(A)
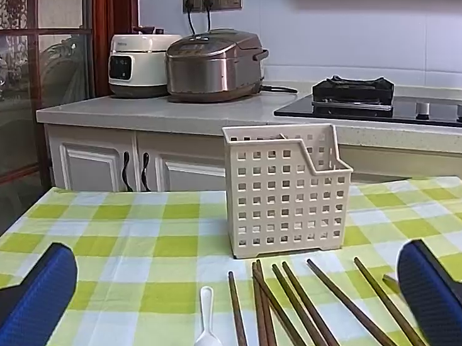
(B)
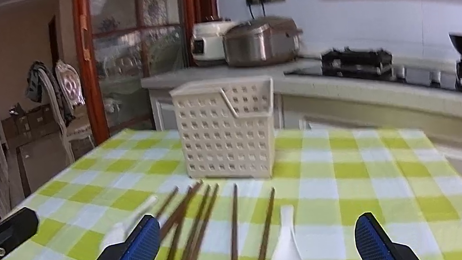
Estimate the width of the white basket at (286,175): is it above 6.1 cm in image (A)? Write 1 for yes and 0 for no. 1
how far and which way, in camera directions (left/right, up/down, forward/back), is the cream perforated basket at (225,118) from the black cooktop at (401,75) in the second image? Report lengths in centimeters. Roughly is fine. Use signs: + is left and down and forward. 43, 15, -24
